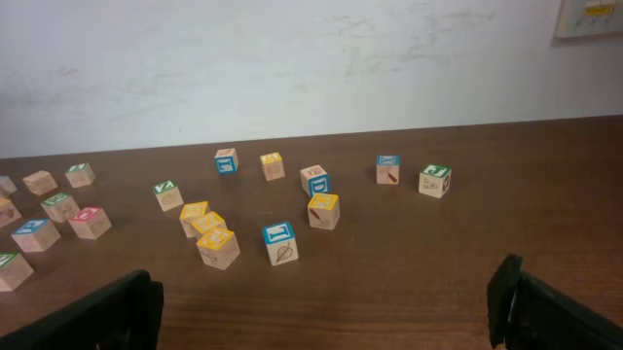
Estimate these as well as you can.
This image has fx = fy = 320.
From what you can see, is the cube near 217,244 narrow enough to fit between fingers opened to 0.77 in?
(A) No
(B) Yes
A
Is the width of the block near 279,239 over 2 in?
(A) Yes
(B) No
B
With the gripper camera fixed, should the cube near 217,244 be shifted right or left to centre it horizontally?
(A) right
(B) left
A
